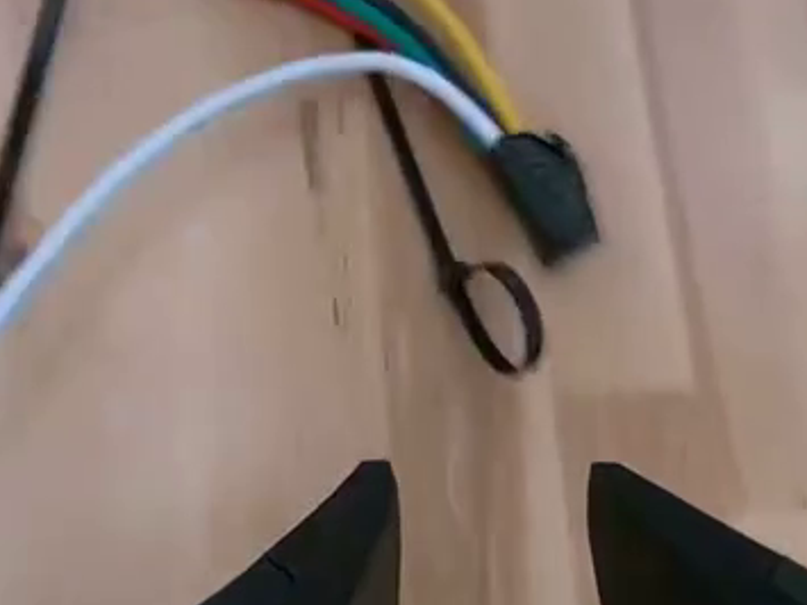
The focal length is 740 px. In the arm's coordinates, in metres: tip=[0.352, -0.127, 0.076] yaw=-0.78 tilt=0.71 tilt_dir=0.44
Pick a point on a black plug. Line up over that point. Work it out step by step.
Black plug: pixel (542, 189)
Going straight down, the gripper lands at: (391, 538)
Gap right in the picture ≈ 0.034 m
Gap up in the picture ≈ 0.089 m
Picture right, in the arm's axes = (cos(yaw), sin(yaw)) = (cos(-0.78), sin(-0.78)) = (0.711, -0.703)
Picture up, in the arm's axes = (-sin(yaw), cos(yaw)) = (0.703, 0.711)
Move = gap right * picture right + gap up * picture up = 0.034 * (0.711, -0.703) + 0.089 * (0.703, 0.711) = (0.087, 0.039) m
Goal = tip + move = (0.352, -0.127) + (0.087, 0.039) = (0.439, -0.088) m
Length of the move = sqrt(0.087^2 + 0.039^2) = 0.095 m
Lined up before the move (within 0.02 m)? 0.095 >= 0.02, so no
